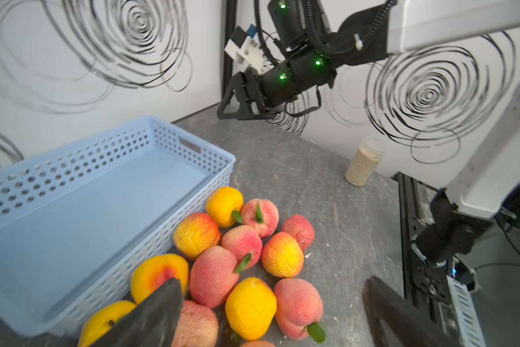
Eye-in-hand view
(1) Is it left or right that the basket located at x=93, y=204 needs to move in order to be horizontally centred in the image?
Solution: Right.
(2) Which horizontal side of the robot's hand does the leaf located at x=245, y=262 occupy in the photo?
Solution: Left.
(3) Toward which side of the frame must the basket located at x=93, y=204 be moved to get to the fuzzy pink peach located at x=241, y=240? Say left or right.
Solution: Right.
(4) Would the gripper's fingertips be past the fuzzy pink peach after a 37 cm push forward? Answer yes or no.
Solution: Yes.
(5) Compared to the leaf, is the basket located at x=93, y=204 down or up on screen?
Solution: Up.
